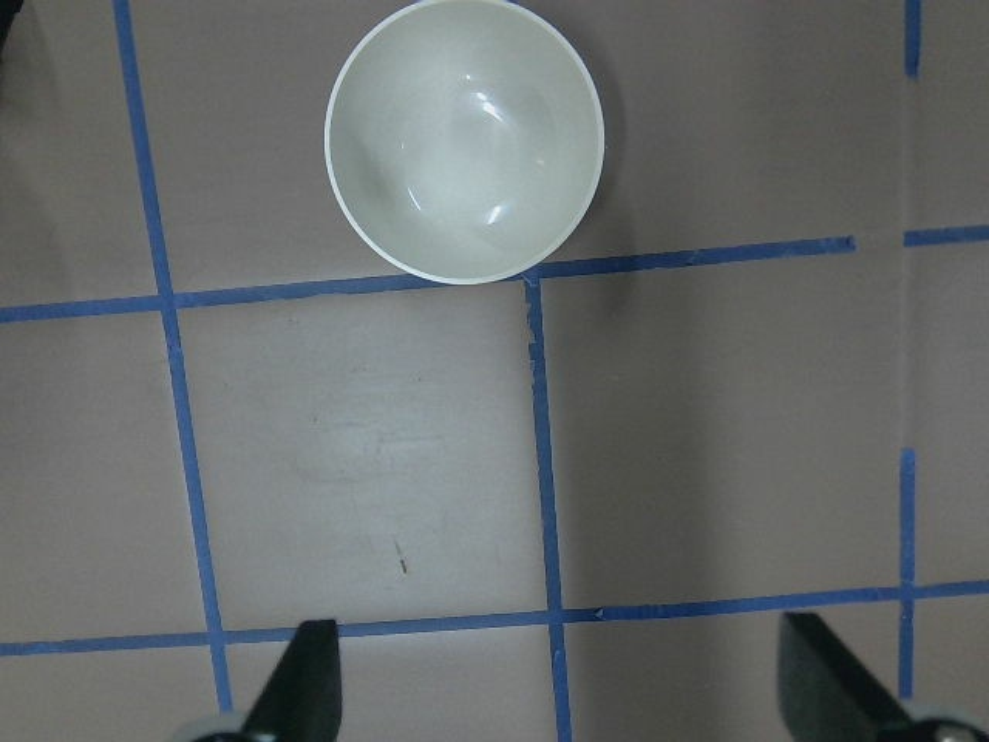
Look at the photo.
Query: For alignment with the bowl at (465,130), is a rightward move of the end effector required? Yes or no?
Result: no
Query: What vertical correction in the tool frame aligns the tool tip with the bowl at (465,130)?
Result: 17.6 cm up
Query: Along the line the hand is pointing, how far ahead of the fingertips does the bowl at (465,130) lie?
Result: approx. 30.9 cm
